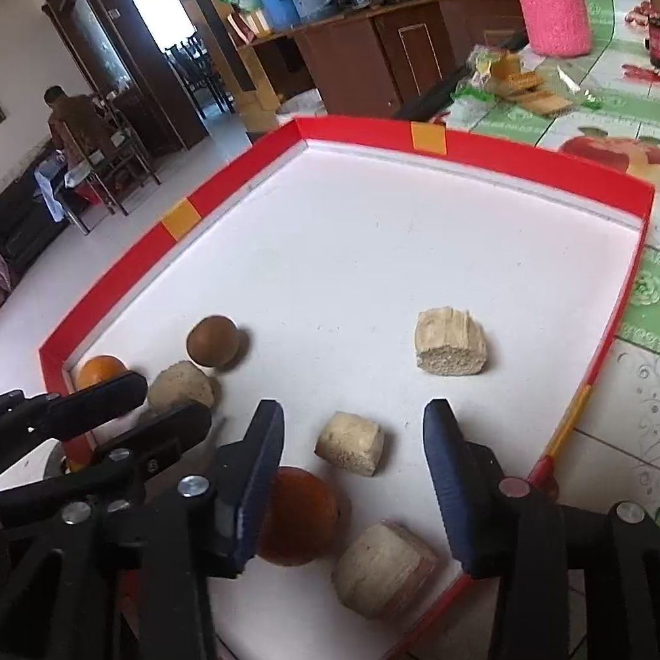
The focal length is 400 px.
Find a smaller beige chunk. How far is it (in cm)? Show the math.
Position in the image: (448, 340)
Edges: (414, 341), (485, 341)
Apparent size = 485 − 414 = 71 px
True size ≈ 2.4 cm
Depth = focal length × true size / apparent size = 400 × 2.4 / 71 = 13.5 cm
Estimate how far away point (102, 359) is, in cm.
18.1
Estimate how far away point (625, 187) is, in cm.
15.3
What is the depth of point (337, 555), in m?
0.117
